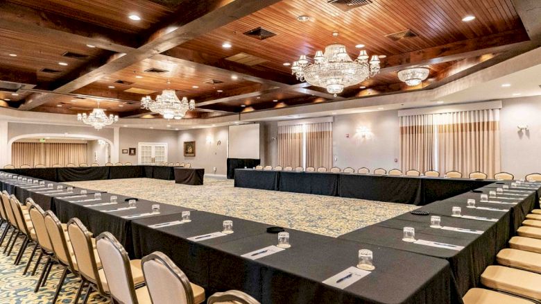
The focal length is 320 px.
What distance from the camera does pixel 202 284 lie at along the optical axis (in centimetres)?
230

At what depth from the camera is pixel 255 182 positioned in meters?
12.0

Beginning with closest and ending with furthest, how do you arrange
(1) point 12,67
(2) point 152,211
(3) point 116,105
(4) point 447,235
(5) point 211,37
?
(4) point 447,235
(2) point 152,211
(5) point 211,37
(1) point 12,67
(3) point 116,105

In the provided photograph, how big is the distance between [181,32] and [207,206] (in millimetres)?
4753

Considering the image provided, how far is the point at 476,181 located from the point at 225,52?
6.20 m

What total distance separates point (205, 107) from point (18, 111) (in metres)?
7.58

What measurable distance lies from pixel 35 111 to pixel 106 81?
24.9 feet

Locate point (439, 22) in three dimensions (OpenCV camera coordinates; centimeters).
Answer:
(261, -200, 496)

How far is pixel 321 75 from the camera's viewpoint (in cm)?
536

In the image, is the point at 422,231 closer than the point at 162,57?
Yes

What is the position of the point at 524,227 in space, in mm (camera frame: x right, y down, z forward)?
(3154, 936, 3984)

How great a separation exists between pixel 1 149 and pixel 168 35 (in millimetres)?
14354

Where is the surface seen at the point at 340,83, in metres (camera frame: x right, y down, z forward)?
(1.20, -1.17, 5.50)

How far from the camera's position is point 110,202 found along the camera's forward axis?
4293 millimetres

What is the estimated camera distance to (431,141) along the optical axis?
36.4ft

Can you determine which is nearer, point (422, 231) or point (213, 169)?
point (422, 231)

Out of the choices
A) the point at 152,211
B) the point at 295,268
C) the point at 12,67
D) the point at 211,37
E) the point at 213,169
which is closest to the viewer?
the point at 295,268

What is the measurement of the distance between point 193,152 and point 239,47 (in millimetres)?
14933

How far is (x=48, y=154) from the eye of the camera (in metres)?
21.7

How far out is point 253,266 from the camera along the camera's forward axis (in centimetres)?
194

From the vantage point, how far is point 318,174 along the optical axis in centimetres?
1015

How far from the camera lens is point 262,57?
21.6ft

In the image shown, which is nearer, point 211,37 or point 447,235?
point 447,235
